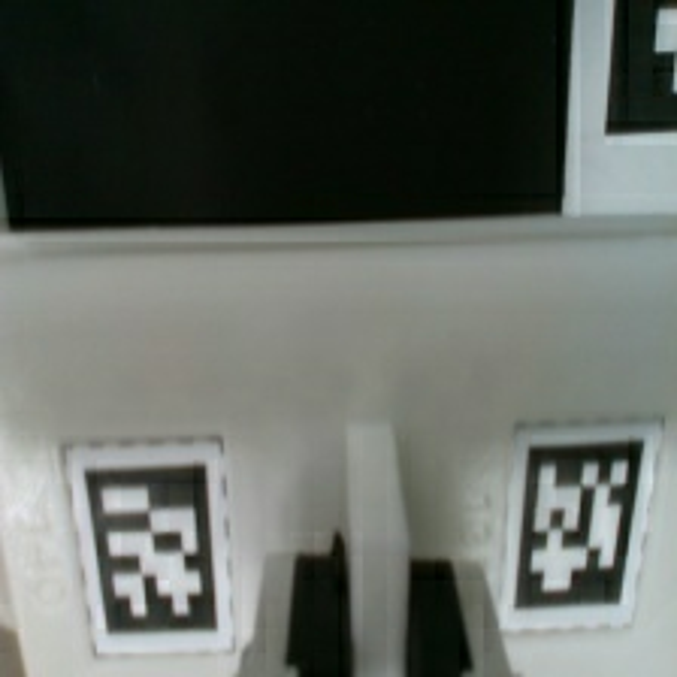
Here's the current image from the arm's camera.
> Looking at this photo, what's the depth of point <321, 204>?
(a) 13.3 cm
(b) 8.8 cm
a
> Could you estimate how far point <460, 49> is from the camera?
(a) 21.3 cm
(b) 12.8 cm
b
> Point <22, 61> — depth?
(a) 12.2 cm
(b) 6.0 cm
a
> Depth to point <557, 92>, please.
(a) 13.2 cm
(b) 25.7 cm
a
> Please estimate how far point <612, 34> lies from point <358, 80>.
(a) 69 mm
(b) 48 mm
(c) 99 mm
a
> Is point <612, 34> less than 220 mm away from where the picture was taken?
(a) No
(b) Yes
b
